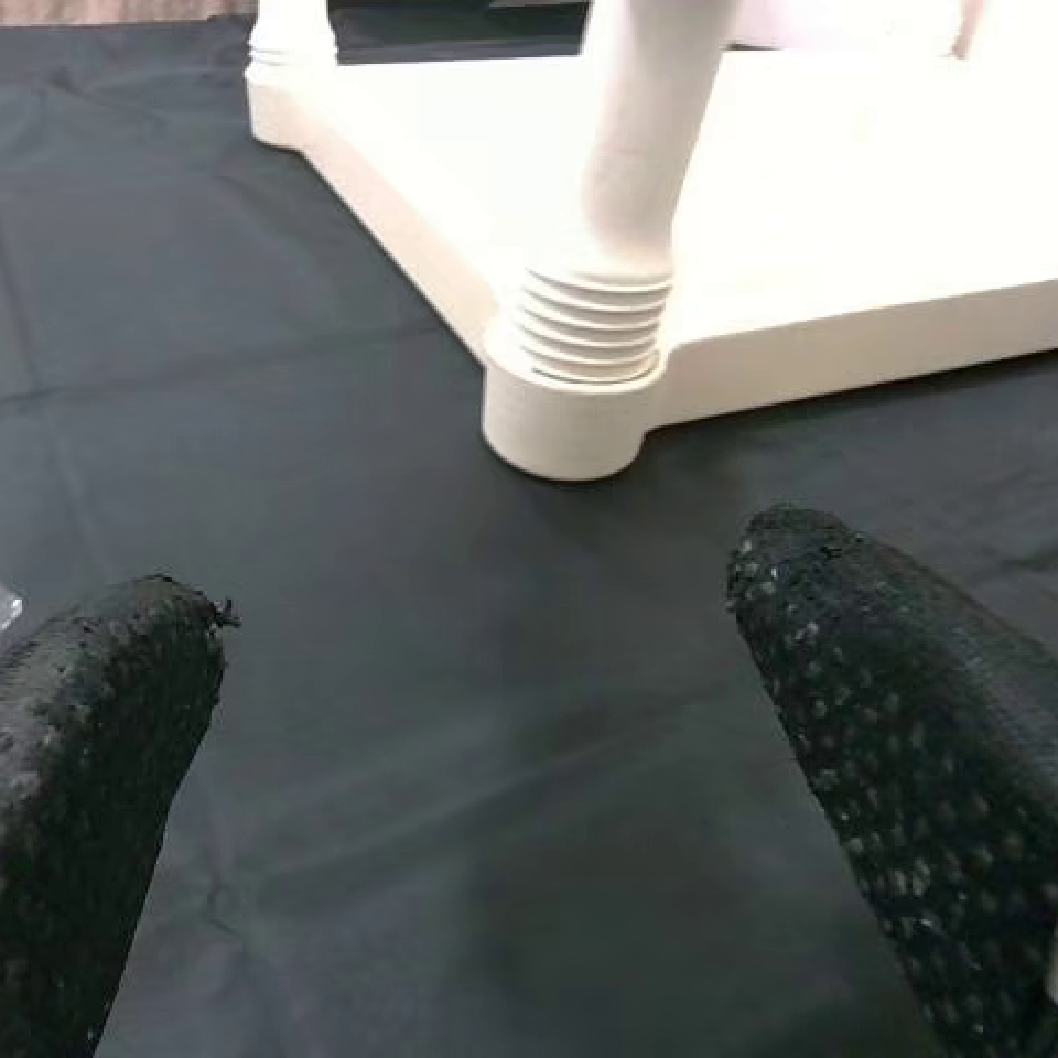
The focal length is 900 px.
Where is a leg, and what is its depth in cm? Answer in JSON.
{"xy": [294, 42], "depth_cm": 45.5}
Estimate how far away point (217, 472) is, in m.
0.273
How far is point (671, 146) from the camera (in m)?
0.226
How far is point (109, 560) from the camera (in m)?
0.241
